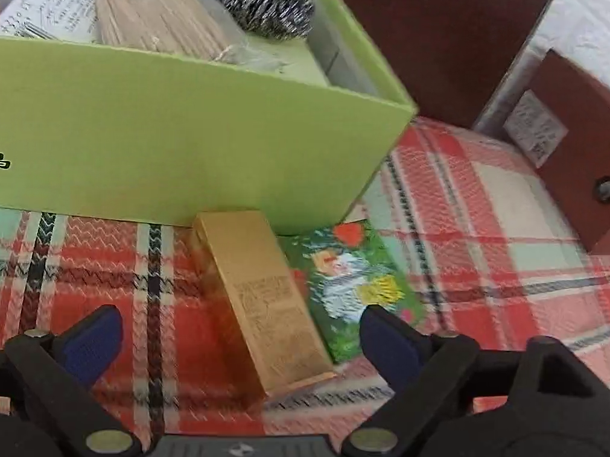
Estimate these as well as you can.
The way the lime-green storage box at pixel column 101, row 132 must go, vertically in the frame, to land at the gold carton at pixel column 266, row 297 is down.
The green packet, when compared with the lime-green storage box at pixel column 101, row 132 in the photo, sits on the right.
In the photo, the gold carton at pixel column 266, row 297 appears, relative to the lime-green storage box at pixel column 101, row 132, more to the right.
the on-screen vertical direction for getting the green packet to the lime-green storage box at pixel column 101, row 132 is up
